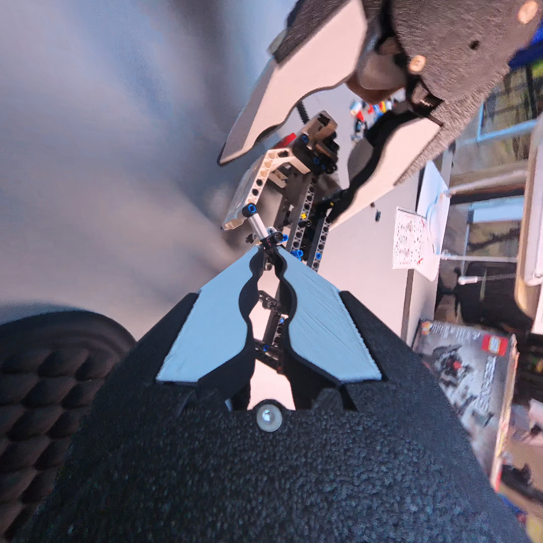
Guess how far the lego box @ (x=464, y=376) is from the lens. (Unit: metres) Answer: Approx. 0.399 metres.
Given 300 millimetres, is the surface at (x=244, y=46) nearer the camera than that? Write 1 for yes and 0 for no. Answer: 1
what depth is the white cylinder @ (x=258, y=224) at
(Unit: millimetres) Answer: Approx. 145 millimetres.
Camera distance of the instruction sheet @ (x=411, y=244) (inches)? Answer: Approx. 17.1 inches.
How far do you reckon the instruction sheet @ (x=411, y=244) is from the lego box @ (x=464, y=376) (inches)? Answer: Approx. 9.8 inches.
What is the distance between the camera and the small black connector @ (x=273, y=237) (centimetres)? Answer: Approx. 14.6 centimetres.
